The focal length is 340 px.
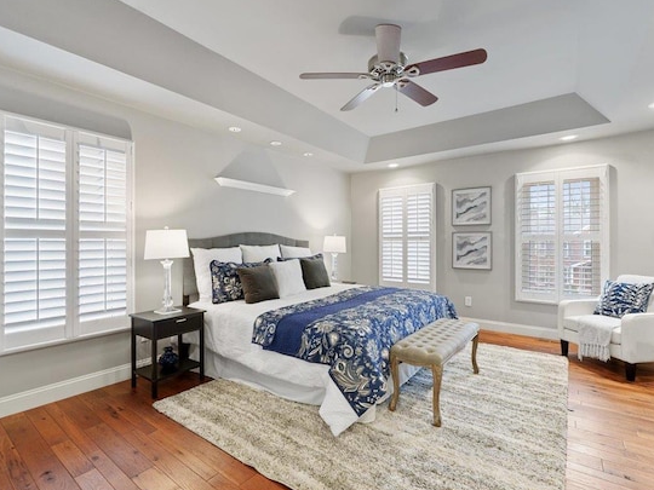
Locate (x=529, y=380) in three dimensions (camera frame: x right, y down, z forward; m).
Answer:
(1.89, 1.27, 3.26)

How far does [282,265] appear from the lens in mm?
3917

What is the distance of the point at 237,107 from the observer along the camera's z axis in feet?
11.3

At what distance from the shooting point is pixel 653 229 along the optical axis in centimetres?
406

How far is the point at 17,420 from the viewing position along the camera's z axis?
2.49 m

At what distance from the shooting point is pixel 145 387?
10.2 feet

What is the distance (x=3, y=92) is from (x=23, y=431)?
97.9 inches

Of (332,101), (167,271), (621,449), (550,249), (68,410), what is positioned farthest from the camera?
(550,249)

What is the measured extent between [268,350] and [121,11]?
2.71 meters

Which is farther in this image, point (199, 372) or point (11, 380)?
point (199, 372)

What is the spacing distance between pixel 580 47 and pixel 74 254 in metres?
4.53

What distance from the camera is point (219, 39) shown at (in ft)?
8.88

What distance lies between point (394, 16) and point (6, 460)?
12.7 ft

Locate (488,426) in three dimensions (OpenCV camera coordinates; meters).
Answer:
(1.14, 1.28, 2.46)

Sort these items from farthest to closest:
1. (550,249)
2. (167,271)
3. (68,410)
(550,249), (167,271), (68,410)

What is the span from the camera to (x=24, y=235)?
2.57m

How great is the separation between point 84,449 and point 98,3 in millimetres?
2945

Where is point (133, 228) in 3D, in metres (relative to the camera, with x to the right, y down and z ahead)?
(-1.87, -0.16, 3.27)

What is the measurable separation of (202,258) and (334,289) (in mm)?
1593

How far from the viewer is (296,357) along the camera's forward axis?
2635 mm

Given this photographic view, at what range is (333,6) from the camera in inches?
92.3

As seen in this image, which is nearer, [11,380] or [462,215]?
[11,380]

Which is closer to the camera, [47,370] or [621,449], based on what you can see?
[621,449]
